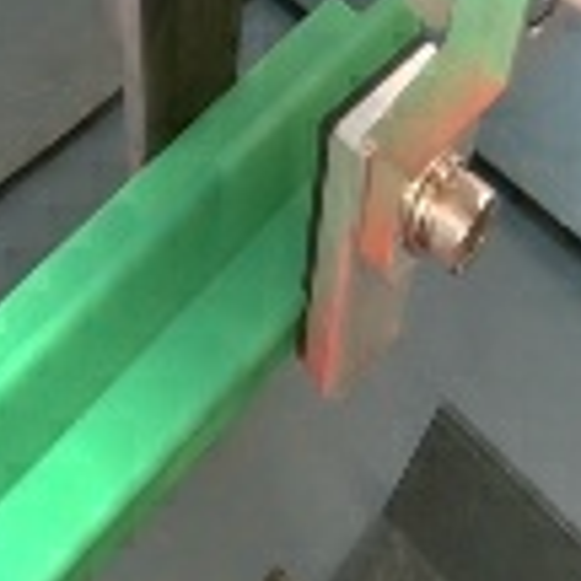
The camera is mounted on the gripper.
Okay, pixel (x=142, y=567) versus pixel (x=556, y=303): which one's closer to the camera?
Answer:
Pixel (x=142, y=567)
Which of these is closer to the viewer: pixel (x=40, y=88) or pixel (x=293, y=529)?
Answer:
Pixel (x=293, y=529)
Camera-to-pixel (x=449, y=470) range?
Answer:
Approx. 0.315 m
Nearer to camera: pixel (x=459, y=201), or pixel (x=115, y=174)?
Answer:
Pixel (x=459, y=201)
Work out how far pixel (x=142, y=567) is from pixel (x=556, y=303).
Answer:
Approx. 0.210 m
